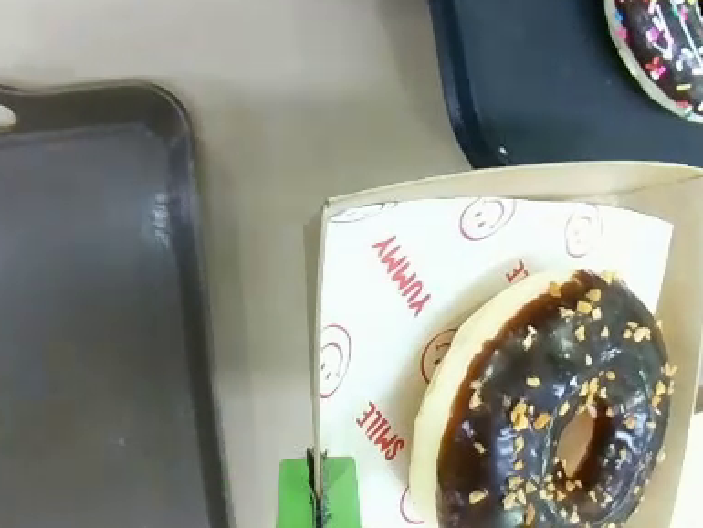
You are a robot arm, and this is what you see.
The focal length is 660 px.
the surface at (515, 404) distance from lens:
0.16 m
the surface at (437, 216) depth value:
0.16 m
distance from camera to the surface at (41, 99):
0.31 m
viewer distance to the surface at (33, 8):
0.32 m
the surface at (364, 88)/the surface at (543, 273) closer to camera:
the surface at (543, 273)
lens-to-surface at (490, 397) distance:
0.15 m
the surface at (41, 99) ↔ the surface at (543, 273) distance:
0.27 m
